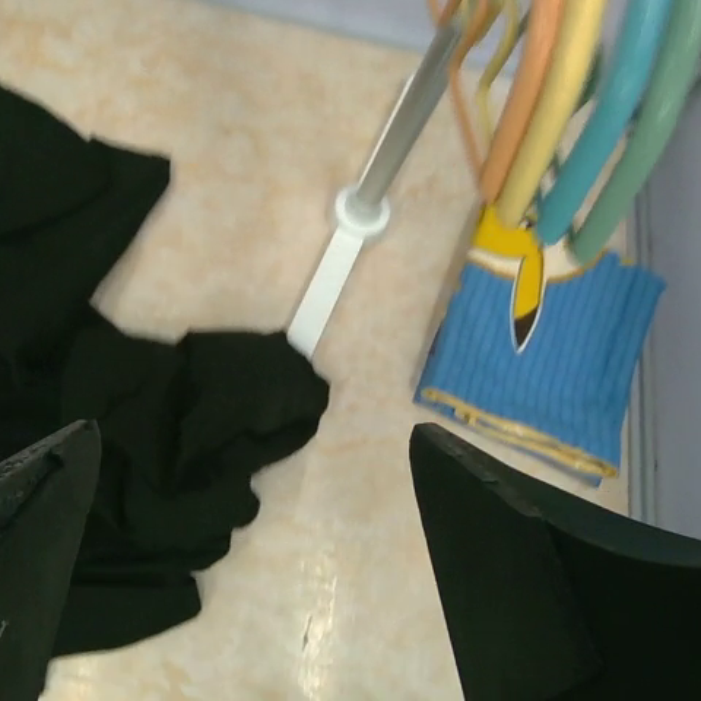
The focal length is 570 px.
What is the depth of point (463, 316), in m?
0.524
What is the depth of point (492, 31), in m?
0.641
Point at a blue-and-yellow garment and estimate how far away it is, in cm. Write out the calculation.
Location: (536, 349)
Endpoints: (449, 308), (631, 378)
Apparent size = √((631 − 449)² + (378 − 308)²) = 195 px
Real size ≈ 18.4 cm
Depth = focal length × real size ÷ apparent size = 570 × 18.4 ÷ 195 = 53.8 cm
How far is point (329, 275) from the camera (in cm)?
53.5
